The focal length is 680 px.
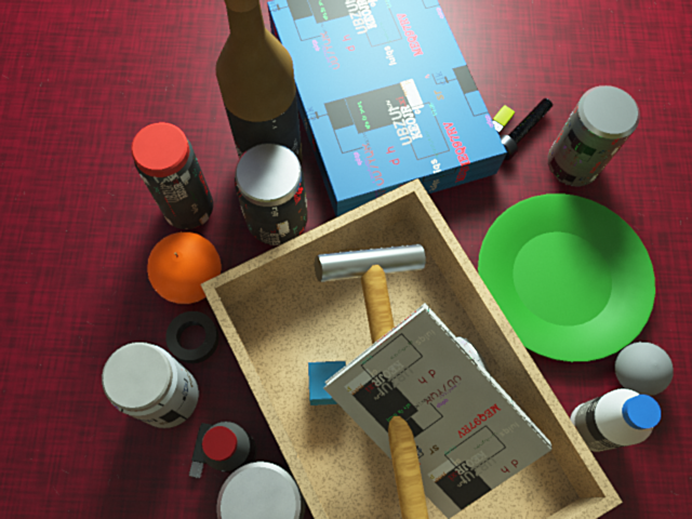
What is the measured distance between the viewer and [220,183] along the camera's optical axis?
2.712ft

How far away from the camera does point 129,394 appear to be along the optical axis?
61.1 cm

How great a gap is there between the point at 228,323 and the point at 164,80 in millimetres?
366

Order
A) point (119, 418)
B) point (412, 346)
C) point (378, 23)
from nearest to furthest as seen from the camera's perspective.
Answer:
point (412, 346) → point (119, 418) → point (378, 23)

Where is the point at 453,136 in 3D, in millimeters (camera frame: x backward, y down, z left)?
(-791, -142, -125)

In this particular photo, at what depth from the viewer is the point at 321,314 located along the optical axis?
77.0cm

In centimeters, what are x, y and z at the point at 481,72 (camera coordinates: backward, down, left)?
(-88.6, -24.2, -17.6)

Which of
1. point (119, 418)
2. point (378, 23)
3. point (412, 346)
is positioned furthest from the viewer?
point (378, 23)

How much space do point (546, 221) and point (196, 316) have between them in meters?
0.42

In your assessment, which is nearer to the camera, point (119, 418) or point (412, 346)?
point (412, 346)

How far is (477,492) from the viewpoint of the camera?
26.09 inches

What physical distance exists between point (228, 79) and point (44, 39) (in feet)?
1.30

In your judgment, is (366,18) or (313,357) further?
(366,18)

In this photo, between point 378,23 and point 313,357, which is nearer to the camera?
point 313,357

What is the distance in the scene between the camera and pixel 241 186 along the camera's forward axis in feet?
2.27

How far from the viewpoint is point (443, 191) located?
827mm

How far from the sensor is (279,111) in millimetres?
682

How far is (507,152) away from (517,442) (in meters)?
0.35

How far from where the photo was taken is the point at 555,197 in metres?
0.81

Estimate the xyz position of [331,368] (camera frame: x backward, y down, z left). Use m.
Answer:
(-0.710, 0.113, 0.015)

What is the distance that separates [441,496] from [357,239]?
296 mm

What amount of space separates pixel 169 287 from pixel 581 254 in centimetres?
46.9

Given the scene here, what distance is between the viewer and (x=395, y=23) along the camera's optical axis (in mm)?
844
